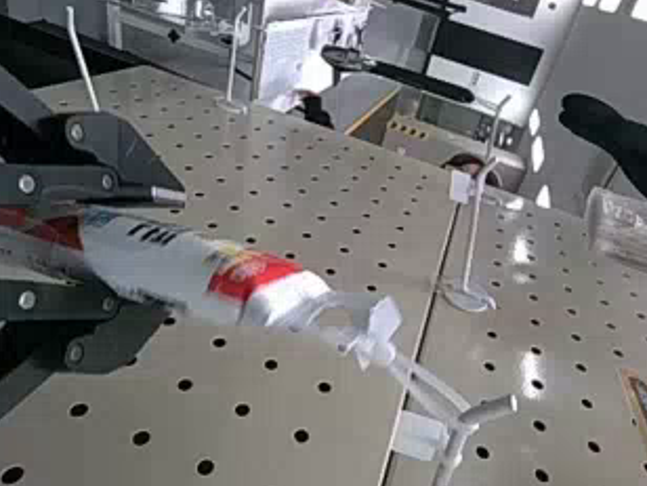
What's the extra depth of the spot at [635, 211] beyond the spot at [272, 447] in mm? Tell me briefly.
Measured from the camera, the spot at [635, 211] sits behind the spot at [272, 447] by 34 mm.
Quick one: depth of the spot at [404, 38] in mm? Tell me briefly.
Measured from the camera, the spot at [404, 38] is 2562 mm away.
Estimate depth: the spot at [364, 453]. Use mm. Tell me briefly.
Relative to the camera, the spot at [364, 453] sits at a depth of 200 mm.
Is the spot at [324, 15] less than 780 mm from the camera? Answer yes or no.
No
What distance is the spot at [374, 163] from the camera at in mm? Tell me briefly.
The spot at [374, 163] sits 461 mm from the camera.
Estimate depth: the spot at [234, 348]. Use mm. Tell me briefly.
Measured from the camera, the spot at [234, 348] is 236 mm away.
